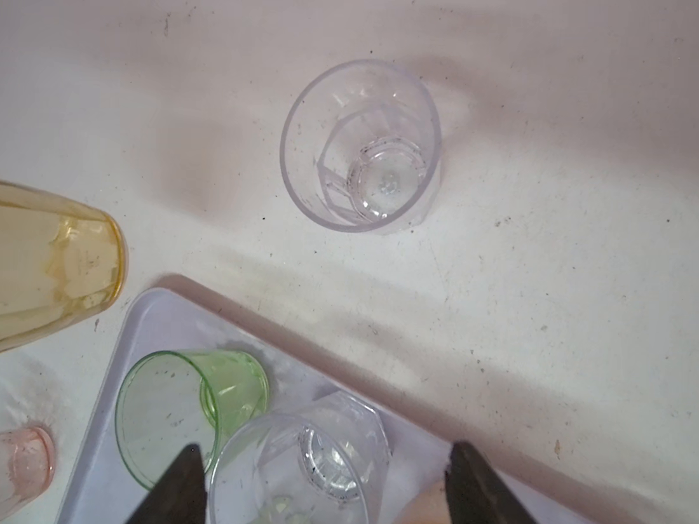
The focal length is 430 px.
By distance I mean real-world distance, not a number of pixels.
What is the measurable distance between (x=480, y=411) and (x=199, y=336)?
0.209 metres

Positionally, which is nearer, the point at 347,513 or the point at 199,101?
the point at 347,513

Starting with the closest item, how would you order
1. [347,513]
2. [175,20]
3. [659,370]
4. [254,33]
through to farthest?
[659,370] < [347,513] < [254,33] < [175,20]

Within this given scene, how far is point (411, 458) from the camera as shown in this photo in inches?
11.14

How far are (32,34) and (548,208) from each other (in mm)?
524

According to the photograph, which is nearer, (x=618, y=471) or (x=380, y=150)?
(x=618, y=471)

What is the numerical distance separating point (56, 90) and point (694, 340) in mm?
543

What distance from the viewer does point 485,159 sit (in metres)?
0.283

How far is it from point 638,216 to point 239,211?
0.872 ft

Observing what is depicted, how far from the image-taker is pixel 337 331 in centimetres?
30.4

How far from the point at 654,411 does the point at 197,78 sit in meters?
0.387

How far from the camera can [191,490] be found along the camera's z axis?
0.080 metres

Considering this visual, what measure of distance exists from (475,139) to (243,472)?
24.0cm

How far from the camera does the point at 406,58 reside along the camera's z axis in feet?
0.993

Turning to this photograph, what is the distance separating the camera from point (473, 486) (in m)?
0.091

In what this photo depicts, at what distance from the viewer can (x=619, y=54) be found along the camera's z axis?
10.45 inches

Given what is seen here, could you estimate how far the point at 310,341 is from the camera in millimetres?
309

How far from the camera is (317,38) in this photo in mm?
324

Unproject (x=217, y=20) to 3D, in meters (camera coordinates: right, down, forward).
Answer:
(-0.117, -0.198, 0.352)

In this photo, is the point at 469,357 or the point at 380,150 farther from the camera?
the point at 380,150

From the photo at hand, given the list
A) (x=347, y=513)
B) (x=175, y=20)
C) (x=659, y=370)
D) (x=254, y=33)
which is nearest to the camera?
(x=659, y=370)

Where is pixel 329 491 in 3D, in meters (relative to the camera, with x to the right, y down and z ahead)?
(-0.015, 0.142, 0.298)

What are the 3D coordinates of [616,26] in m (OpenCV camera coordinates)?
(0.166, -0.138, 0.267)
